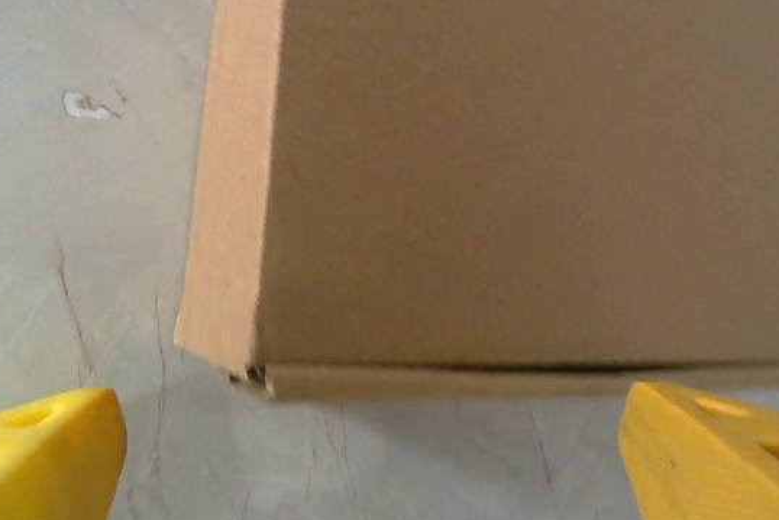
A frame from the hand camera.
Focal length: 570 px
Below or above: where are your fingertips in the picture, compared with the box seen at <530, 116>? Below.
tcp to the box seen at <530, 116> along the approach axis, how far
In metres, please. 0.042
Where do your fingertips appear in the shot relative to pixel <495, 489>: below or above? Above.
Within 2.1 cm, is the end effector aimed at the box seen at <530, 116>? No.
